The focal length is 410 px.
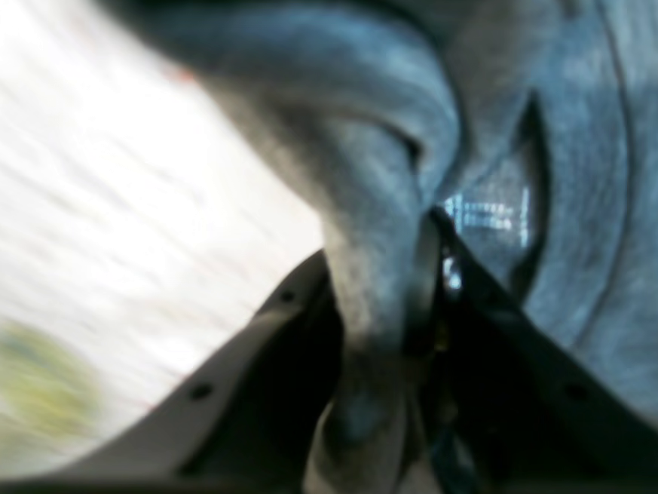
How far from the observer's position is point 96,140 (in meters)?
0.173

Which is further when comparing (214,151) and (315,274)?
(214,151)

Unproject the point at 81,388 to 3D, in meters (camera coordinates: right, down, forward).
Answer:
(-0.155, 0.091, 0.284)

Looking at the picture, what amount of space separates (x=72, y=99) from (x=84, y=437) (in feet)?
0.798

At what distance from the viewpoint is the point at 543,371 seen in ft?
0.200

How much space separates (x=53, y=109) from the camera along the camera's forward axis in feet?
0.572

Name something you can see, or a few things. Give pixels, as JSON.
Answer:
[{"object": "pale neckline label", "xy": [487, 213]}]

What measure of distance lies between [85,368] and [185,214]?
6.18 inches

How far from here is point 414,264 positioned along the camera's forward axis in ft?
0.309

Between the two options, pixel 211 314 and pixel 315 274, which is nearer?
pixel 315 274

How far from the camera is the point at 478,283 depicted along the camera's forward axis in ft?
0.283

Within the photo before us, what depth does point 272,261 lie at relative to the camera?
0.539 ft

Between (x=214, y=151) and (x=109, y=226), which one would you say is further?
(x=109, y=226)

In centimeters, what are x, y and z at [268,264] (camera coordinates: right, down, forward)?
(-2.2, 0.7, 16.5)

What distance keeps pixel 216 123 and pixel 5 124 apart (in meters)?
0.104

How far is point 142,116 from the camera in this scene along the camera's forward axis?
158mm

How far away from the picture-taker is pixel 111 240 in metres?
0.198

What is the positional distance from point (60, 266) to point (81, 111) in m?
0.091
